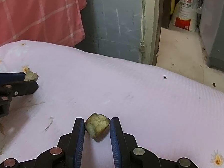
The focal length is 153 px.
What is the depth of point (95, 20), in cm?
62.4
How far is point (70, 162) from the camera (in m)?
0.070
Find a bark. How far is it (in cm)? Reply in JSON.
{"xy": [30, 75], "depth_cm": 20.6}
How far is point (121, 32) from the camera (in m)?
0.611
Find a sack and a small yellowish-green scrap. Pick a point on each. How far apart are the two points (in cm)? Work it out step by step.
Sack: pixel (184, 4), depth: about 104.2 cm
Small yellowish-green scrap: pixel (96, 125), depth: about 12.3 cm
Difference across the image: about 106.7 cm
Depth difference = 104.2 - 12.3 = 91.9 cm
Distance = sqrt(difference across the image^2 + depth difference^2) = sqrt(106.7^2 + 91.9^2) = 140.8 cm
